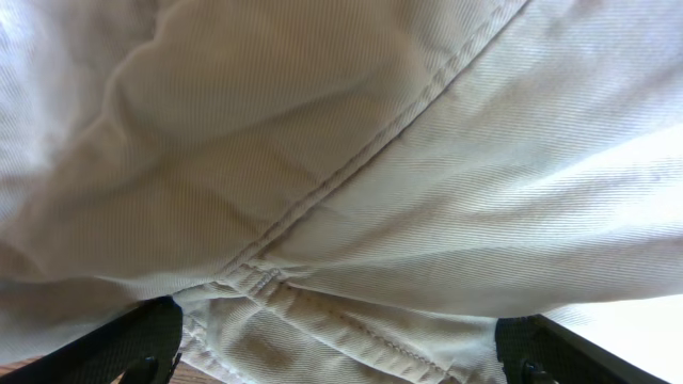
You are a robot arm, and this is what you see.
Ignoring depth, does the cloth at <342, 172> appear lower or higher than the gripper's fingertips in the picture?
Higher
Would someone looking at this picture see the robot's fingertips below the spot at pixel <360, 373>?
No
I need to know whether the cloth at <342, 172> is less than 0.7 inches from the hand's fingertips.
No
